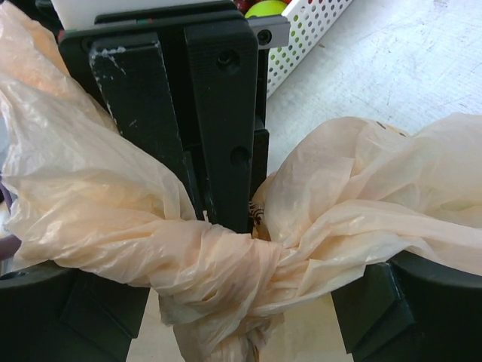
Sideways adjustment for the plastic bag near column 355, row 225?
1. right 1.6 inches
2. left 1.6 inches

1.

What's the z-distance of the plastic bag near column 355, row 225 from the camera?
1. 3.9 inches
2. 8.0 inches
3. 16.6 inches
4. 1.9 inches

1.

